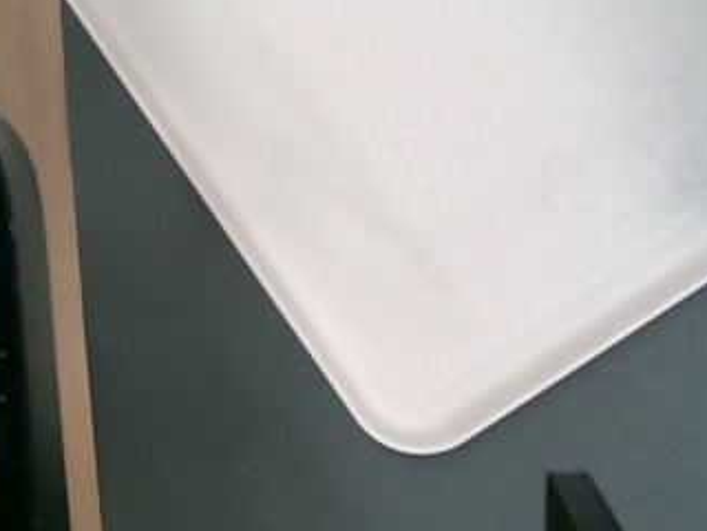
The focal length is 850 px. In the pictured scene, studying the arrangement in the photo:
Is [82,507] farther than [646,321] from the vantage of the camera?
No

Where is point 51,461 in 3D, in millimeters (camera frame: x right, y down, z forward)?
(-45, 29, 129)

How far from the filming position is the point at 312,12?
378mm

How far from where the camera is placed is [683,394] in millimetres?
390

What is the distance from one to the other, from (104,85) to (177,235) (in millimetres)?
78

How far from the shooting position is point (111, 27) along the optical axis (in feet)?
1.263

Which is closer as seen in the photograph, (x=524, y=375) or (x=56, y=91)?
(x=56, y=91)

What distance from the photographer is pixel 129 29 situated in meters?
0.385

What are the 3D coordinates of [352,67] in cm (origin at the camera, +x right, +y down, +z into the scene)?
(-0.1, -9.0, 38.0)

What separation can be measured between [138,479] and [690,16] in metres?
0.332

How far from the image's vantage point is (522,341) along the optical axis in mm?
392

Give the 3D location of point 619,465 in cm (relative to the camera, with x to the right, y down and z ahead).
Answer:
(12.1, 9.0, 39.7)

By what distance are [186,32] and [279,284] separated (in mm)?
124

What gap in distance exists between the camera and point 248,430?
40.9 centimetres

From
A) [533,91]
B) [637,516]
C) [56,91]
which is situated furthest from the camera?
[637,516]

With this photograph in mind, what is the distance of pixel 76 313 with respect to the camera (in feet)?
0.766

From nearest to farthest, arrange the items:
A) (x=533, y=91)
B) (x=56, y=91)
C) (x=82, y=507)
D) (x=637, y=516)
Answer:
(x=82, y=507) → (x=56, y=91) → (x=533, y=91) → (x=637, y=516)

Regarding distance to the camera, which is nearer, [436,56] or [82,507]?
[82,507]

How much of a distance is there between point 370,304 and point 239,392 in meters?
0.075

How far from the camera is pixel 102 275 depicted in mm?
404

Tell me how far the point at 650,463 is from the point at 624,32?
0.639 feet

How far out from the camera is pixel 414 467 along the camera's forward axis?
1.330 ft

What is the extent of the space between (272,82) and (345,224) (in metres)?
0.073
